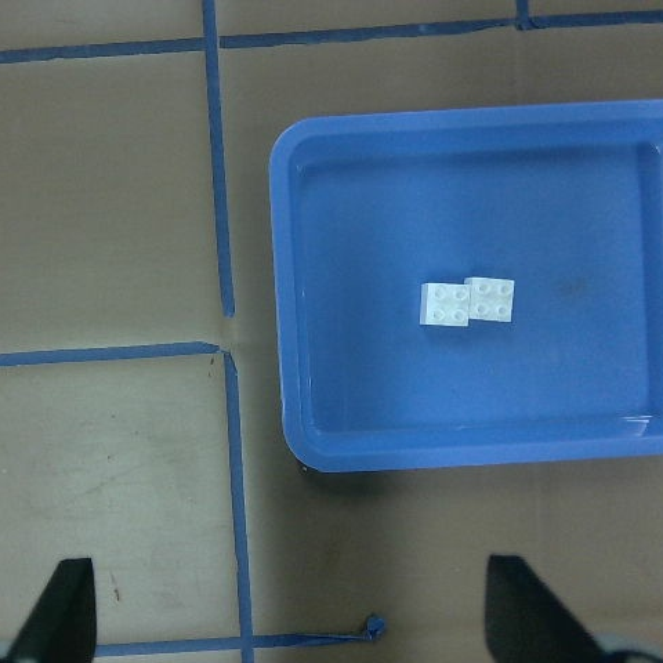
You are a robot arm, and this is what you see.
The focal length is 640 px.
The blocks at pixel (x=468, y=303) is located 375 millimetres from the end effector's fingertips.
For pointing at the tray at pixel (x=286, y=275), the required shift in the wrist image is up.
From the lens, the tray at pixel (x=286, y=275) is about 481 millimetres away.
